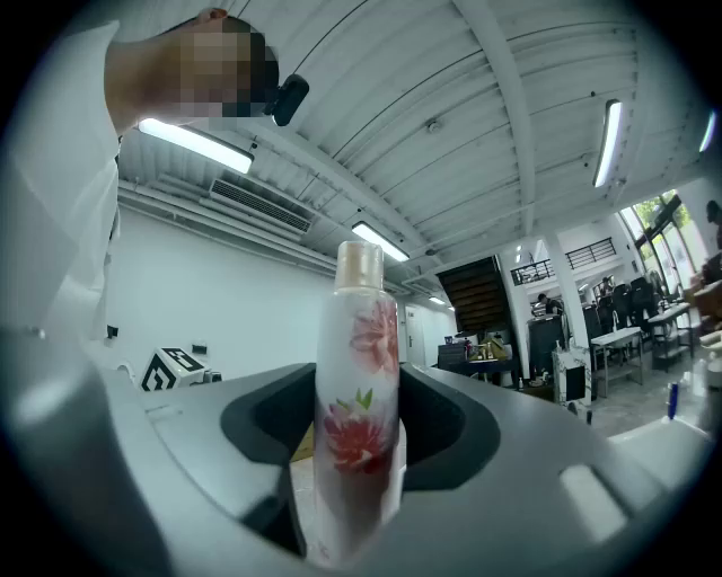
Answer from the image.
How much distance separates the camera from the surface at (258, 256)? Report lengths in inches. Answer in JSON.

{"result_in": 92.8}

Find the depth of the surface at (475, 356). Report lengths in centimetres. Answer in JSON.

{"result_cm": 243.4}

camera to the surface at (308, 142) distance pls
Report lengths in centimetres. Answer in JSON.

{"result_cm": 122.8}

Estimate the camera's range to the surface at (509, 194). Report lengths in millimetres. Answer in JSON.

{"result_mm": 1718}

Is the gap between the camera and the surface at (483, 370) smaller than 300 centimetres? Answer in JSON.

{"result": true}

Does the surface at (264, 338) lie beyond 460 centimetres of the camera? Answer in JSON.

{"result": false}

